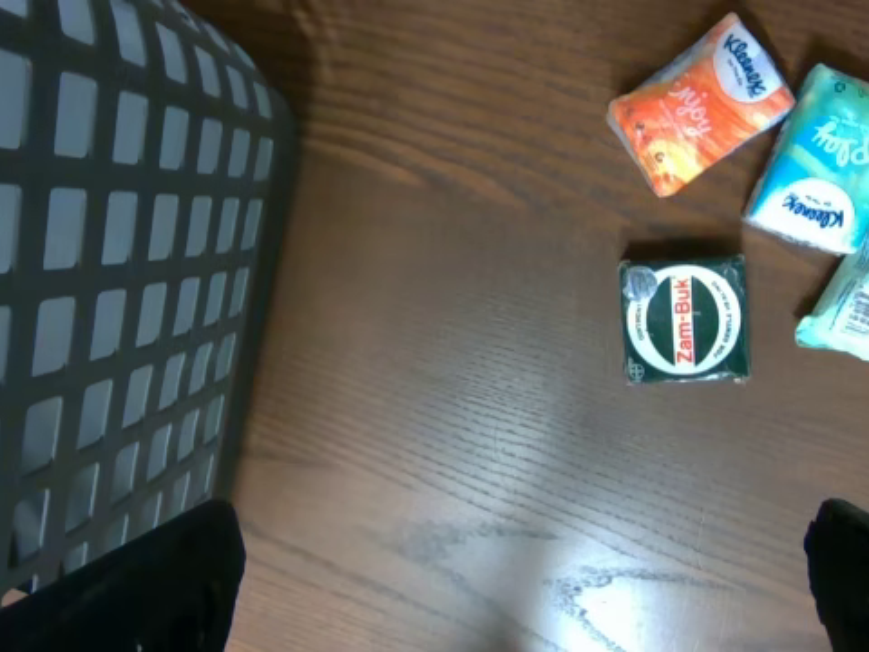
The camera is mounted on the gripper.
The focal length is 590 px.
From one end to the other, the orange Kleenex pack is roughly 7cm.
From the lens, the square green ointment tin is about 29cm away.
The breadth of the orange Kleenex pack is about 5cm.
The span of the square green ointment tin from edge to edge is 6cm.
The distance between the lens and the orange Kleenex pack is 27cm.
